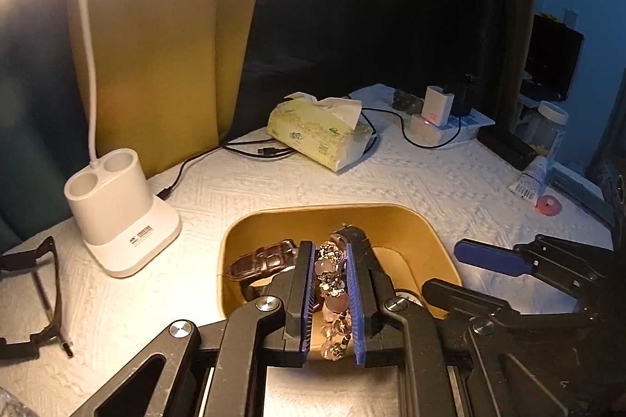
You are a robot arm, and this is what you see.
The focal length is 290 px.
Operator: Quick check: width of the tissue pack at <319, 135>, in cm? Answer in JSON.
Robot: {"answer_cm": 9}
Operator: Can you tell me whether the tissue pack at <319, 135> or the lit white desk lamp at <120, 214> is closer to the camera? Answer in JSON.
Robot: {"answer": "lit white desk lamp"}
